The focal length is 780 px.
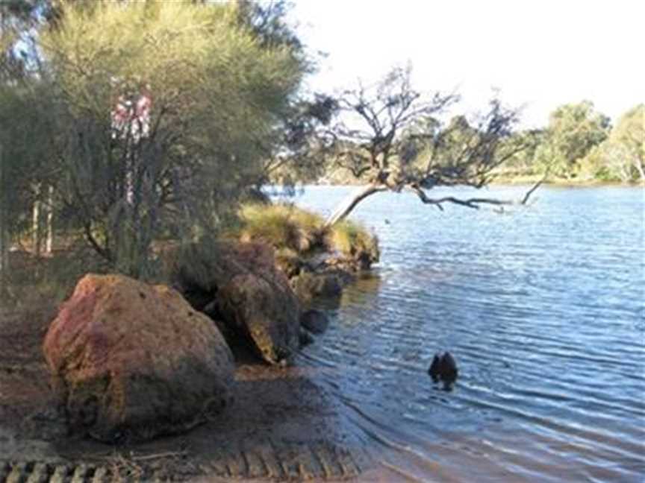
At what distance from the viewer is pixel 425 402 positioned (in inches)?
374

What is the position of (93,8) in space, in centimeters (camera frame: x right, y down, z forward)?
(-332, -339, 1135)

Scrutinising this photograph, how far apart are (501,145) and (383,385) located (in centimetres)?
1802

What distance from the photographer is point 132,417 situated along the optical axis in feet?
23.5

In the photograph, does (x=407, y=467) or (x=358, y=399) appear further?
(x=358, y=399)

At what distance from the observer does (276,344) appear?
437 inches

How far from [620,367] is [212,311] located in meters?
6.14

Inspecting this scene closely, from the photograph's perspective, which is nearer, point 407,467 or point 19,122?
point 407,467

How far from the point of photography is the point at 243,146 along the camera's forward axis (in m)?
11.4

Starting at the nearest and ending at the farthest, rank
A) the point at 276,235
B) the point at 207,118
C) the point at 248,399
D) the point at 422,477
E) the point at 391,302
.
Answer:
the point at 422,477 → the point at 248,399 → the point at 207,118 → the point at 391,302 → the point at 276,235

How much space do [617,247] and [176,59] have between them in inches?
861

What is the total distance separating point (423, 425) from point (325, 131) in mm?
16964

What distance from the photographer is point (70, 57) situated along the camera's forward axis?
10312 mm

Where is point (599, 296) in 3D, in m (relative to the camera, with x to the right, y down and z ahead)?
(6.34, 1.26, 17.91)

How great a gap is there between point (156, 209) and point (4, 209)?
6.38 ft

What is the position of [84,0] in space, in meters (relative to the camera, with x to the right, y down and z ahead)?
(-3.55, -3.61, 11.67)

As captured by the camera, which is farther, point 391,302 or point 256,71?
point 391,302

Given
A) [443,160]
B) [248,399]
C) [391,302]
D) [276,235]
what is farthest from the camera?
[443,160]

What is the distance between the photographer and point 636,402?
968 cm

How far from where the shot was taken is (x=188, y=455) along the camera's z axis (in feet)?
22.9

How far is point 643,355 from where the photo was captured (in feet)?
40.0

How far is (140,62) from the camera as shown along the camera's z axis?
10219 mm

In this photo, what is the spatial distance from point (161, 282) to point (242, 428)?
3903 millimetres
